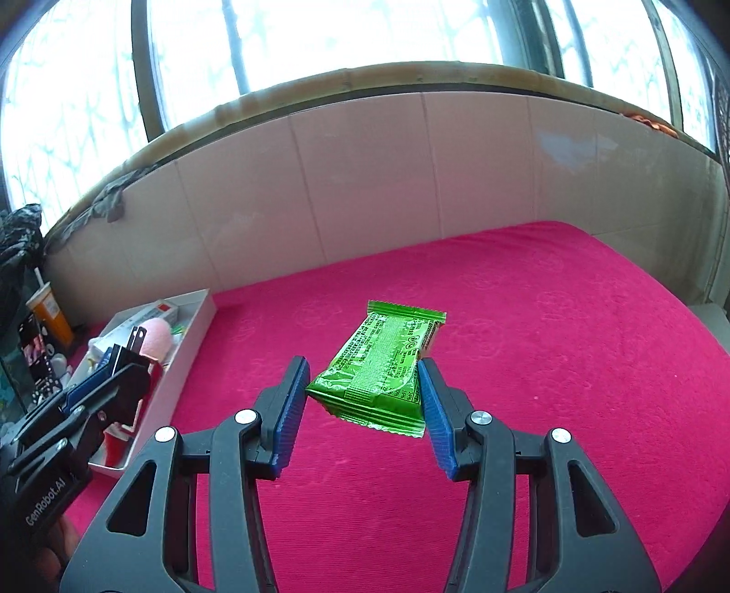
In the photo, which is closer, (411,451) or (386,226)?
(411,451)

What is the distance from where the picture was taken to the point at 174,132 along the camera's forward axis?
1.069 ft

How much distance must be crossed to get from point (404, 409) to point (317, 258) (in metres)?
0.373

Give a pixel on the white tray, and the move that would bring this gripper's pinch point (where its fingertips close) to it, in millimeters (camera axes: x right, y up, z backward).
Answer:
(187, 361), offset (-216, -39, -166)

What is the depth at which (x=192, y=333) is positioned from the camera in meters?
0.314

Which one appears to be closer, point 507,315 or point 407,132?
point 507,315

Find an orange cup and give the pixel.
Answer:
[48, 310]

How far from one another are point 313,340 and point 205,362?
14.3cm

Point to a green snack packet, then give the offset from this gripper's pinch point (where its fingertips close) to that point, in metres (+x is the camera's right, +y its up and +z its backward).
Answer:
(381, 370), offset (0.007, 0.008, 0.017)

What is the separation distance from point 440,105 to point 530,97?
6.88 inches

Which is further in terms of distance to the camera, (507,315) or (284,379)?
(507,315)

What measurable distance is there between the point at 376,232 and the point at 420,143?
15.5cm

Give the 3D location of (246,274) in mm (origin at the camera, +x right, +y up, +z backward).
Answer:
(-193, 42, -446)

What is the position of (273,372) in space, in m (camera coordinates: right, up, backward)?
(-0.091, -0.075, -0.274)

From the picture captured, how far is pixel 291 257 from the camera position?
44.0 centimetres

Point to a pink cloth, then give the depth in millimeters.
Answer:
[525, 365], 215 millimeters

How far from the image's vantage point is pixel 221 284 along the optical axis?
1.482 feet

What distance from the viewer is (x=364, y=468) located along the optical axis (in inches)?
6.92

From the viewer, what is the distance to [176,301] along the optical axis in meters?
0.388

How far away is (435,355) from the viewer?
252 millimetres

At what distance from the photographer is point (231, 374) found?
0.282m
